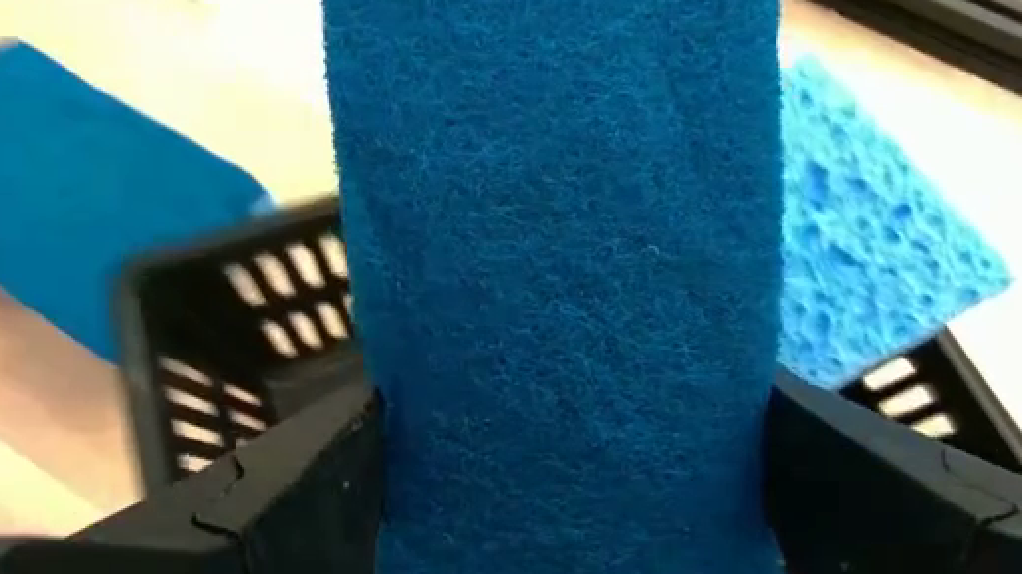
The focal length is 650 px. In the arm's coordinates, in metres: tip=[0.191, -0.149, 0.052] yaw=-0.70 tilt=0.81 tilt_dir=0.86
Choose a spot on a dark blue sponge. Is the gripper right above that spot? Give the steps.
Dark blue sponge: at (564, 191)
Where the gripper would land: (579, 406)
Gap right in the picture ≈ -0.005 m
Gap up in the picture ≈ 0.017 m
Picture right, in the arm's axes = (cos(yaw), sin(yaw)) = (cos(-0.70), sin(-0.70)) = (0.765, -0.644)
Picture up, in the arm's axes = (-sin(yaw), cos(yaw)) = (0.644, 0.765)
Move = gap right × picture right + gap up × picture up = -0.005 × (0.765, -0.644) + 0.017 × (0.644, 0.765) = (0.007, 0.016) m
Goal = tip + move = (0.191, -0.149) + (0.007, 0.016) = (0.198, -0.133) m
Length of the move = √(0.007² + 0.016²) = 0.017 m
Lined up (within 0.02 m)? 0.017 < 0.02, so yes
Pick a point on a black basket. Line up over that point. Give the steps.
Black basket: at (233, 304)
Where the gripper would land: (579, 406)
Gap right in the picture ≈ -0.078 m
Gap up in the picture ≈ 0.034 m
Picture right, in the arm's axes = (cos(yaw), sin(yaw)) = (cos(-0.70), sin(-0.70)) = (0.765, -0.644)
Picture up, in the arm's axes = (-sin(yaw), cos(yaw)) = (0.644, 0.765)
Move = gap right × picture right + gap up × picture up = -0.078 × (0.765, -0.644) + 0.034 × (0.644, 0.765) = (-0.038, 0.076) m
Goal = tip + move = (0.191, -0.149) + (-0.038, 0.076) = (0.153, -0.073) m
Length of the move = √((-0.038)² + 0.076²) = 0.085 m
Lined up before the move (within 0.02 m)? 0.085 ≥ 0.02, so no
